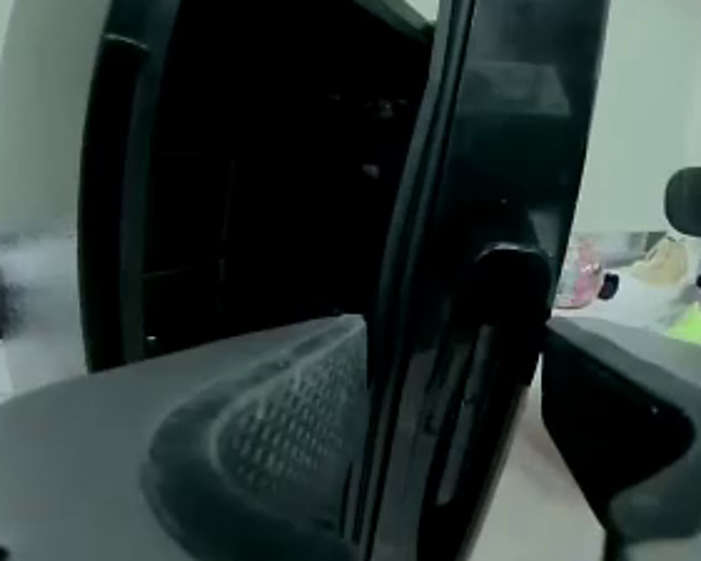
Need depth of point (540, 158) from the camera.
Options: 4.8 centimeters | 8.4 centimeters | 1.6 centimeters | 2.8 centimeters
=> 8.4 centimeters
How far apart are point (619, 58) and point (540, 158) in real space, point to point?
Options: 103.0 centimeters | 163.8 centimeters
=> 163.8 centimeters
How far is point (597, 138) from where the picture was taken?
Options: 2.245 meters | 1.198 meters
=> 1.198 meters
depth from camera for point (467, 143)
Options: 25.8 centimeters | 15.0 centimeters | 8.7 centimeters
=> 8.7 centimeters
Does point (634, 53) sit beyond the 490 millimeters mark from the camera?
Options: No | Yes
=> Yes
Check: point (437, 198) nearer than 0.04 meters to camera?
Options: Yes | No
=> No
